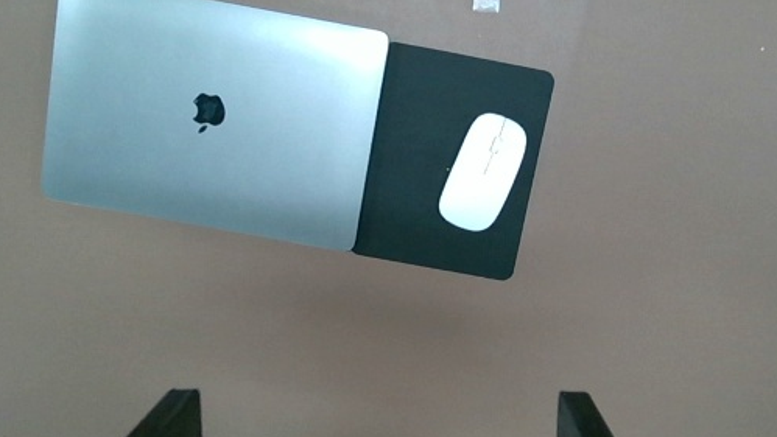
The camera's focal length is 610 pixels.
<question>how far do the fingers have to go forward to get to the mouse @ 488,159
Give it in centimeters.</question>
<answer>41 centimeters</answer>
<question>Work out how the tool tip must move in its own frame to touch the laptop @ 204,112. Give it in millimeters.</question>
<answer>183 millimeters left, then 87 millimeters up, then 386 millimeters forward</answer>
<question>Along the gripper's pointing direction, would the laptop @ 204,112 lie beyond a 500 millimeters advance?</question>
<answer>no</answer>
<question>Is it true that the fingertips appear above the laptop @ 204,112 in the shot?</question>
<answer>no</answer>
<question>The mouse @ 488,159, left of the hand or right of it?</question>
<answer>right</answer>
